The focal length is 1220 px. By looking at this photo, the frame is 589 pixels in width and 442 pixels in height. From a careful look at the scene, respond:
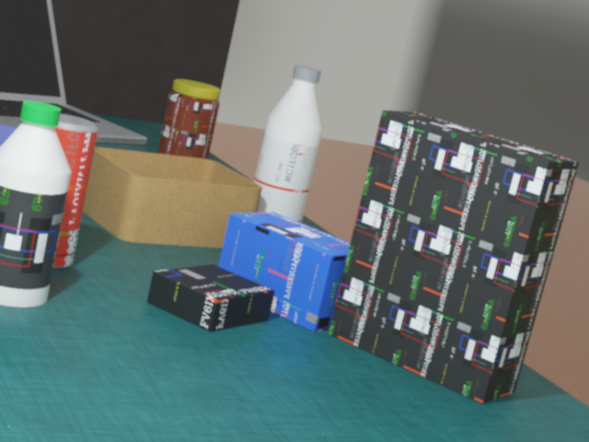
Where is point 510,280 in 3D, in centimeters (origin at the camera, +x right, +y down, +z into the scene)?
(17.4, 4.8, 97.9)

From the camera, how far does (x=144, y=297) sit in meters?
1.07

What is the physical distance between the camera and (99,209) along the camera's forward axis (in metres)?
1.29

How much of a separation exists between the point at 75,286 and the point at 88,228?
205 millimetres

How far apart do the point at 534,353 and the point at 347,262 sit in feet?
8.35

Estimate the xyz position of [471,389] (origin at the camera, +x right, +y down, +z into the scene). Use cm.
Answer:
(14.6, 13.9, 100.4)

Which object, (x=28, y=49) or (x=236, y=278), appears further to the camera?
(x=28, y=49)

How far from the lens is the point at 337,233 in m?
4.46

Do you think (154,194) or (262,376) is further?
(154,194)

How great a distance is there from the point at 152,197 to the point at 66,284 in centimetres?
20.6

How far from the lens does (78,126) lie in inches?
41.75

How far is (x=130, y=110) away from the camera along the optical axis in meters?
2.76

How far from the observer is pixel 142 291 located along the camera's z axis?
42.90 inches

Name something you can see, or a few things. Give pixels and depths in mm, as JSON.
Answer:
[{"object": "bottle", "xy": [31, 205], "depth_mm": 956}, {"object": "box", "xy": [210, 296], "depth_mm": 1019}]

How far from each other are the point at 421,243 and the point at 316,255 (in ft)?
0.34

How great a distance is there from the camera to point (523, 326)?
1.01 meters

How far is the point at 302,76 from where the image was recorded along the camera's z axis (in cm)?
133.4

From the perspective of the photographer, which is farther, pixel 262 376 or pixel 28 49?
pixel 28 49
